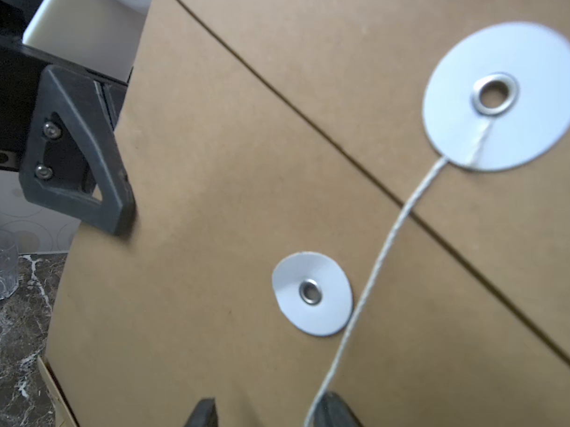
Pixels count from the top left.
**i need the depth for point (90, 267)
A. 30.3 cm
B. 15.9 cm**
B.

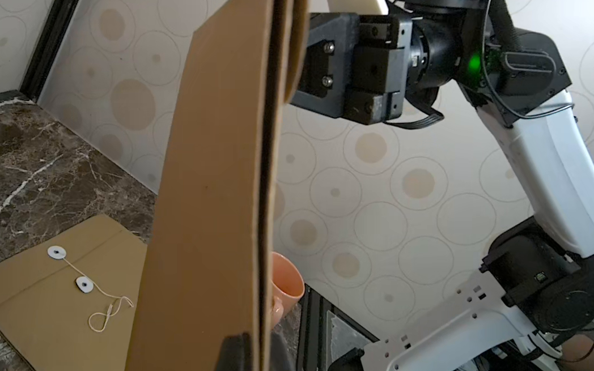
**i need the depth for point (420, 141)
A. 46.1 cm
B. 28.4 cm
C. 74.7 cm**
C.

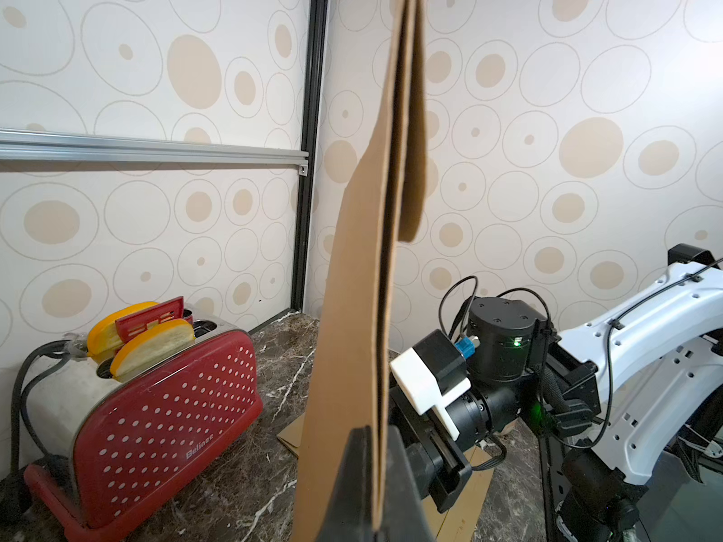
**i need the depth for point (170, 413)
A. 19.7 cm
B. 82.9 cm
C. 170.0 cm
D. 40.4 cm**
D.

